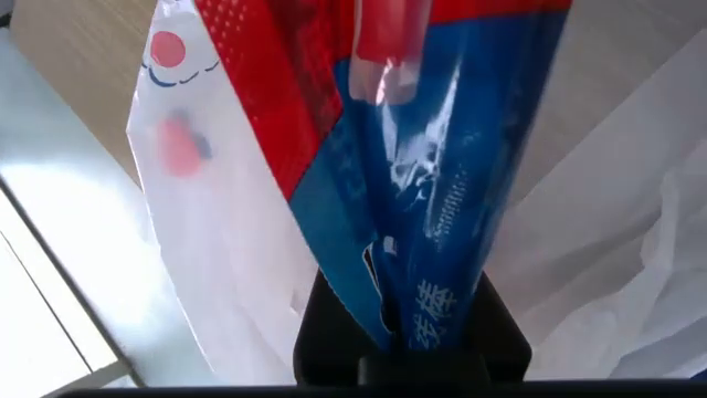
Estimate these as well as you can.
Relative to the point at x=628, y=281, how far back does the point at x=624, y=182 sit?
by 28 mm

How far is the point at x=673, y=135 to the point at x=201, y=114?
Close to 187 mm.

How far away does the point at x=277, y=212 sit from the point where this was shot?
179 mm from the camera.

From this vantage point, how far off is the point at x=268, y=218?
The point at x=268, y=218 sits about 178 mm away.

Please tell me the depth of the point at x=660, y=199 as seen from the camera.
Looks like 135 mm.

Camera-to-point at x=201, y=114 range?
It's roughly 146 mm from the lens.

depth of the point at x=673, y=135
140 mm from the camera.

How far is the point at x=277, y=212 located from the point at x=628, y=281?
They're about 145 mm apart.

